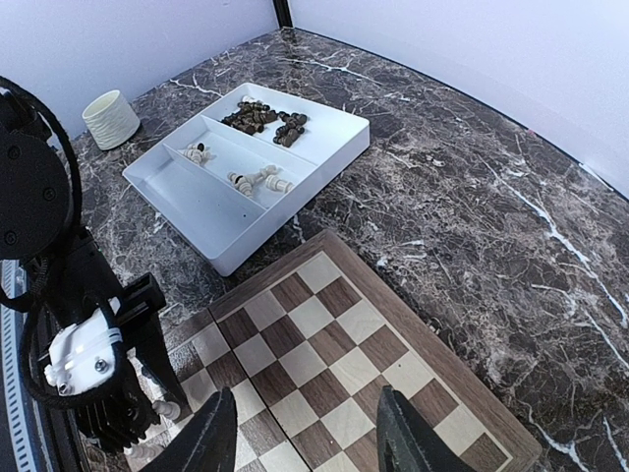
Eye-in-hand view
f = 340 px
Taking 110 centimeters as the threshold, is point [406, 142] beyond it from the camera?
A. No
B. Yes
A.
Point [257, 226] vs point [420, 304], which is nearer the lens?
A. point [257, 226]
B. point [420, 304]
B.
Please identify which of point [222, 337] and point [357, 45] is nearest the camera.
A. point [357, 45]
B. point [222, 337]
B.
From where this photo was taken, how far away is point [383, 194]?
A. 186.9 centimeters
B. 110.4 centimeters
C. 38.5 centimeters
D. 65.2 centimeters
C.
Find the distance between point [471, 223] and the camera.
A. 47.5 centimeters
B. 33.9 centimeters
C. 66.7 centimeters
B.
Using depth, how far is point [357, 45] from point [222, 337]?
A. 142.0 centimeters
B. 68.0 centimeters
B.
